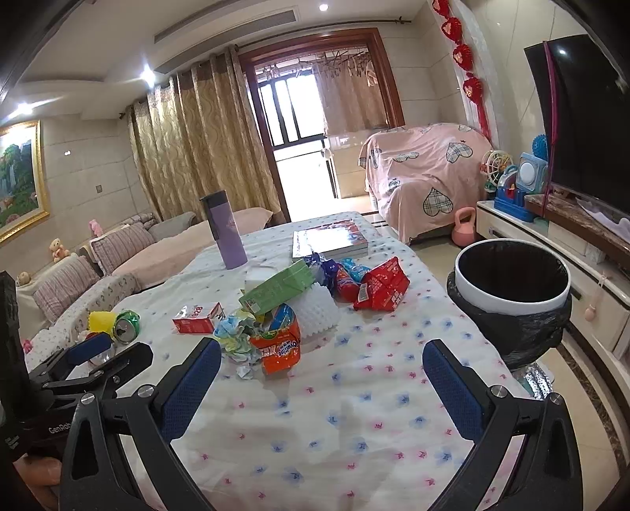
the spot at pixel <330, 171> depth estimate (mm) = 3588
depth gap the spot at pixel <214, 172> vs the spot at pixel <482, 165> (mm) = 1033
further back: the spot at pixel <505, 375> or the spot at pixel <141, 280> = spot at pixel <141, 280>
front-most of the spot at pixel <490, 276>, the spot at pixel <340, 475> = spot at pixel <340, 475>
the spot at pixel <214, 172>–the spot at pixel <141, 280> distance (mm) = 1309
